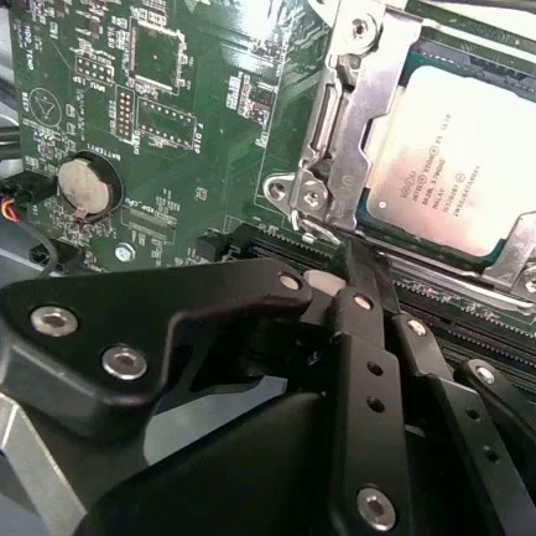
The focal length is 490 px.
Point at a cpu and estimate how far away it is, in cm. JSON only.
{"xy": [463, 156], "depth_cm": 12.8}
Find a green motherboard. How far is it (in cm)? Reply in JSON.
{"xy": [180, 87], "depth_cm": 14.8}
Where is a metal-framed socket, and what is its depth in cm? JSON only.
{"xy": [333, 118], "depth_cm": 13.4}
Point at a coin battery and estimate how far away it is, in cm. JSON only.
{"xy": [89, 186], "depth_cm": 16.8}
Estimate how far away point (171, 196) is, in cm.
16.9
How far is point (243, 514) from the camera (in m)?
0.063
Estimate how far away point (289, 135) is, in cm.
14.6
